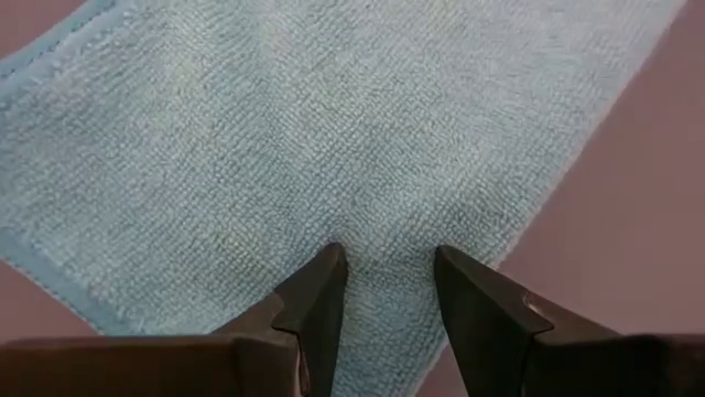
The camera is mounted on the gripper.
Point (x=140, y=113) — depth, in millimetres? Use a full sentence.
The depth of point (x=140, y=113) is 116 mm.
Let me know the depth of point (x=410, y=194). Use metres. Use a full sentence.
The camera is separated from point (x=410, y=194) by 0.117 m.
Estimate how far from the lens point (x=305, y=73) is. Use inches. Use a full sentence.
Measured from the camera, point (x=305, y=73) is 4.8 in away.
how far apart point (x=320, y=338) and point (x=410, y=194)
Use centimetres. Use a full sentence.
distance from point (x=320, y=338) to point (x=410, y=194) is roughly 5.8 cm
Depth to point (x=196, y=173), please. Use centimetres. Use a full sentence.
Looking through the camera, point (x=196, y=173) is about 11.5 cm away.
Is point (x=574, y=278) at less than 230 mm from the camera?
Yep
